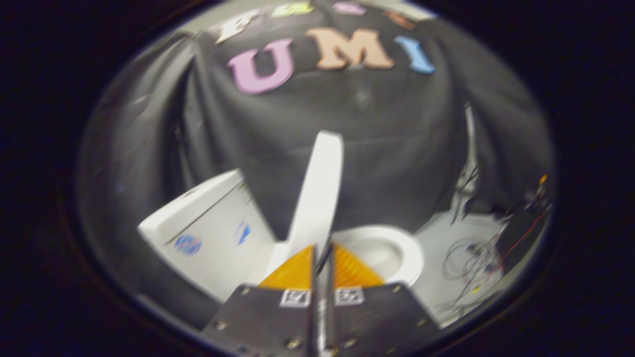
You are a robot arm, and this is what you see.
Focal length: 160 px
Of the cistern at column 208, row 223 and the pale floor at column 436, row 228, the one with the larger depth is the pale floor.
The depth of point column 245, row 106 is 621 mm.
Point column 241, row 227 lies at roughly 398 mm from the camera.
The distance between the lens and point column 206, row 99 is 539 mm.
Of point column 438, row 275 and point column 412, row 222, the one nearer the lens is point column 438, row 275.
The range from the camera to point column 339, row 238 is 535 mm.
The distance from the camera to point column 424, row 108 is 613 mm.
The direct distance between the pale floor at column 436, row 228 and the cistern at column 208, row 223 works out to 1255 mm.
